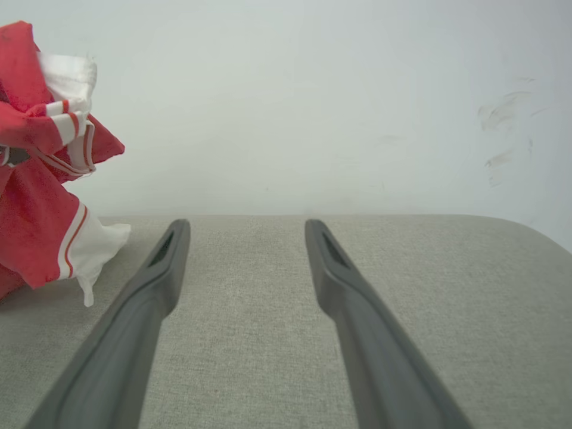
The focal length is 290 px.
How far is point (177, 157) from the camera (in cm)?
60.9
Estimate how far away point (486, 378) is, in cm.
21.6
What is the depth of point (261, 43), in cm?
49.4
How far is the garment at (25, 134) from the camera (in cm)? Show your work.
Real span ~ 20.7 cm
Endpoints: (6, 26), (51, 280)
Span in pixels = sqrt((51 - 6)**2 + (280 - 26)**2) = 258 px
Depth = focal length * real span / span in pixels = 290 * 20.7 / 258 = 23.3 cm
